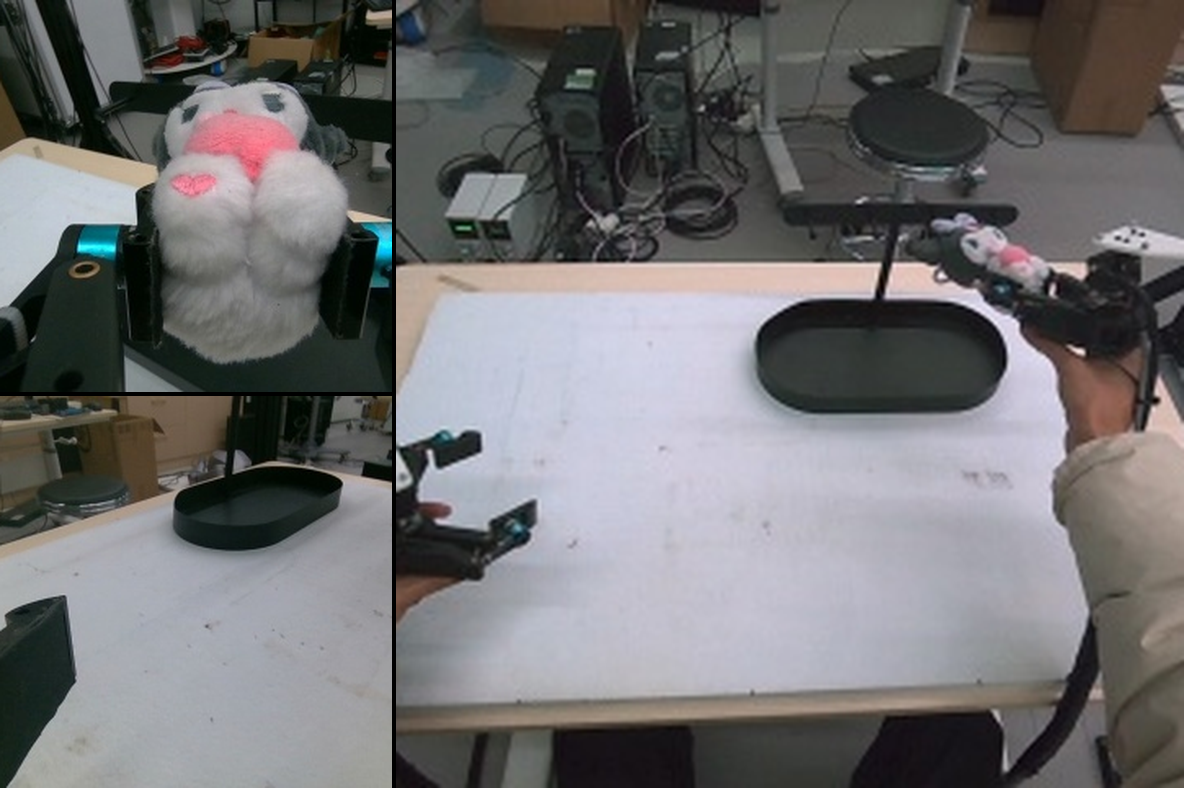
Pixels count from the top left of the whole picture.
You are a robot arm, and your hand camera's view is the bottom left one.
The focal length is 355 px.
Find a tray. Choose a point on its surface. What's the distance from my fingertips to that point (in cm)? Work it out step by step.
Where the fingertips would meet: at (238, 612), depth ≈ 11.2 cm
Tray: at (317, 507), depth ≈ 46.4 cm
Ahead = object depth − fingertip depth = 46.4 − 11.2 = 35.2 cm
Right of the fingertips ≈ 13.9 cm
Down from the fingertips ≈ -11.6 cm
Straight-line distance = √(ahead² + right² + down²) = √(35.2² + 13.9² + (-11.6)²) = 39.6 cm
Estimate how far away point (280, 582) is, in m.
0.34
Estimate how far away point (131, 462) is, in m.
2.06
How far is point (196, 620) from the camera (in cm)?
29.0
